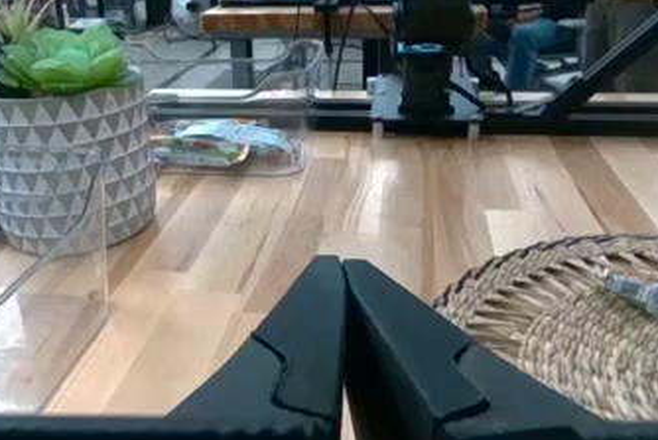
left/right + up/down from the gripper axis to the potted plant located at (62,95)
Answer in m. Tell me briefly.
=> Move 0.181 m to the left and 0.046 m down.
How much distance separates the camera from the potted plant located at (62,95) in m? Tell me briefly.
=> Around 0.470 m.
